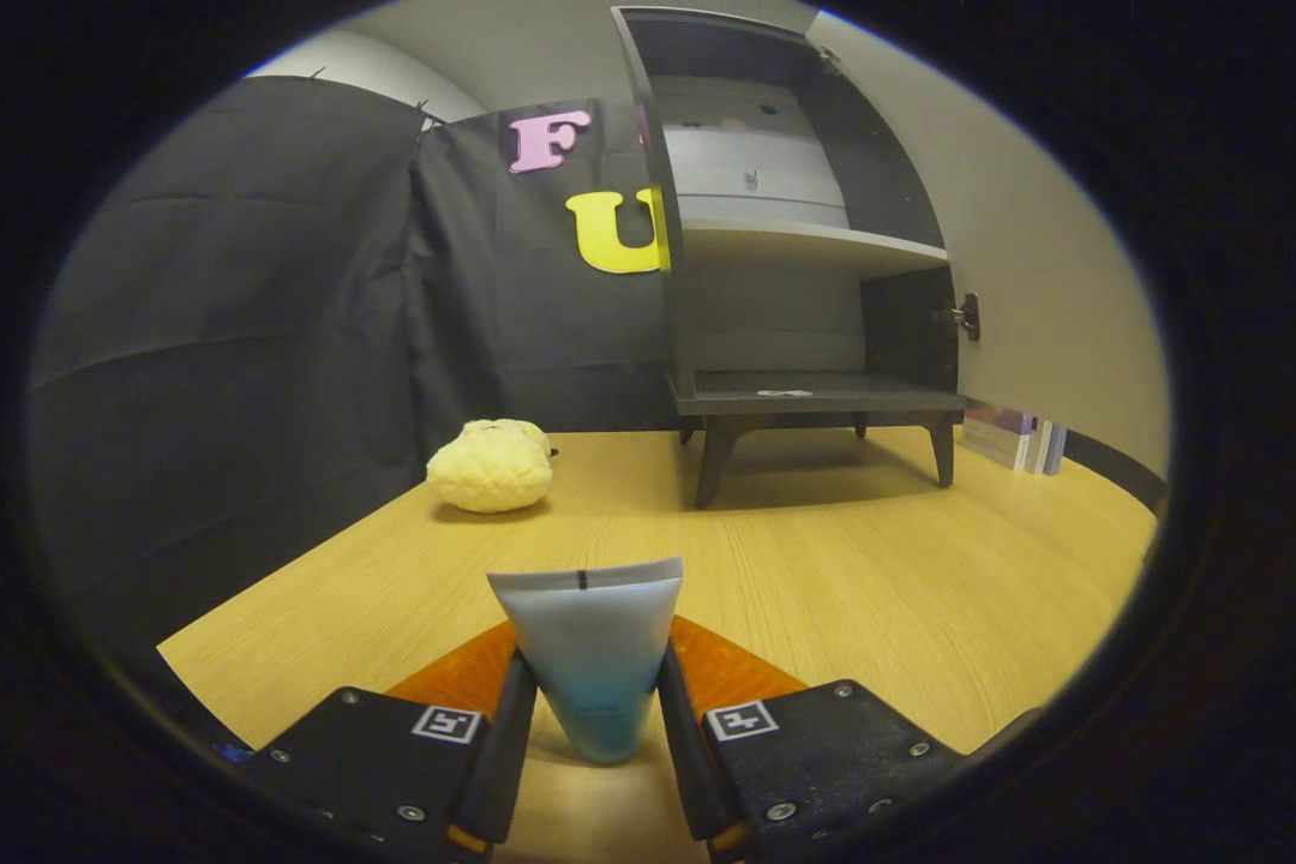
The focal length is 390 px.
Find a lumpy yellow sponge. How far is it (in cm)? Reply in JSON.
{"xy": [491, 466], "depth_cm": 36.9}
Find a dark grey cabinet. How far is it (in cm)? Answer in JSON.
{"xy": [784, 241], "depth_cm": 32.1}
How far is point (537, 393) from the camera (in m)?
0.836
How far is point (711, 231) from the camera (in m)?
0.297
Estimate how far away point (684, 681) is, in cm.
9.1
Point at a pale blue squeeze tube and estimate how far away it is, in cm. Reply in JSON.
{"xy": [592, 654], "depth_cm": 9.6}
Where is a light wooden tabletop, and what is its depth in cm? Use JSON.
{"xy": [844, 576], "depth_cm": 22.8}
